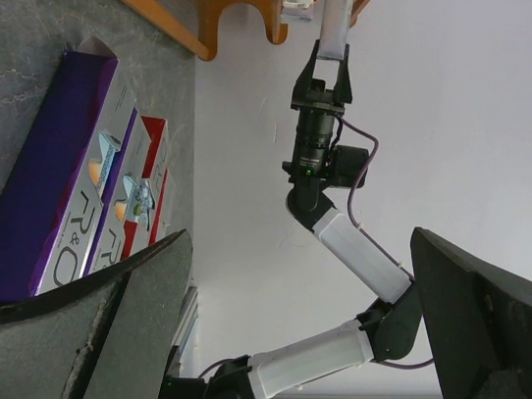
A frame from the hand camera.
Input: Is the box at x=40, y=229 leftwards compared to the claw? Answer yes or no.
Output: Yes.
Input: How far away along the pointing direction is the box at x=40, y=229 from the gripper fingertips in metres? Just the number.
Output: 0.043
